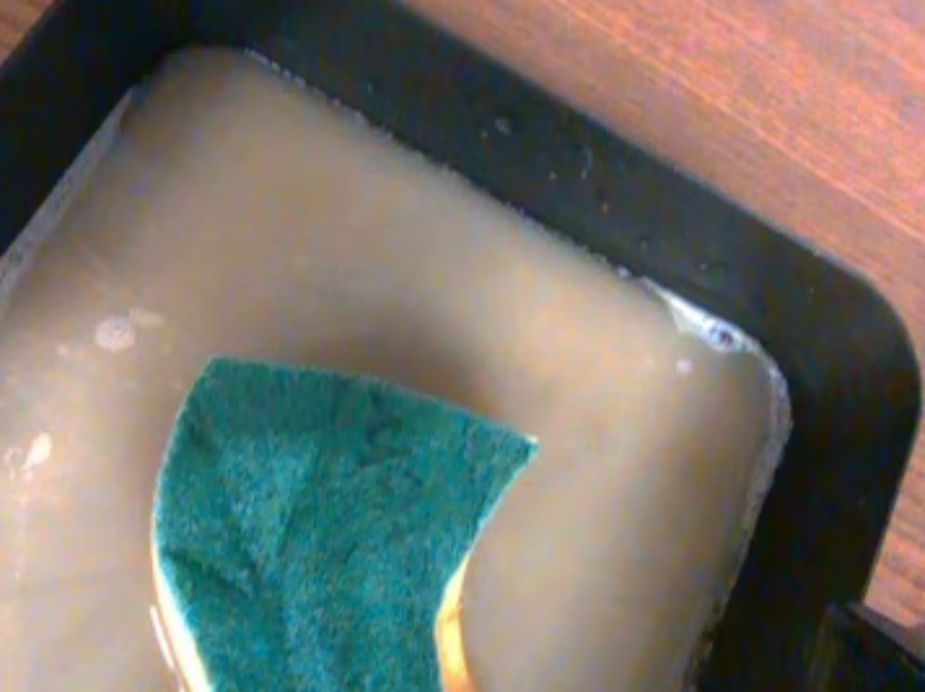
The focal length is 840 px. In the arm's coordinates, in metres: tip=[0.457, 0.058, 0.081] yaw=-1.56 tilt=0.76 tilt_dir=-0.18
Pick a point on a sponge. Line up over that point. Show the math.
Sponge: at (335, 480)
Where the gripper would land: (336, 635)
Gap right in the image ≈ -0.001 m
Gap up in the image ≈ 0.028 m
Image right, in the arm's axes = (cos(yaw), sin(yaw)) = (cos(-1.56), sin(-1.56)) = (0.011, -1.000)
Image up, in the arm's axes = (-sin(yaw), cos(yaw)) = (1.000, 0.011)
Move = gap right * image right + gap up * image up = -0.001 * (0.011, -1.000) + 0.028 * (1.000, 0.011) = (0.028, 0.001) m
Target = tip + move = (0.457, 0.058) + (0.028, 0.001) = (0.485, 0.059) m
Length of the move = sqrt(0.028^2 + 0.001^2) = 0.028 m
Lined up already (within 0.02 m)? 0.028 >= 0.02, so no
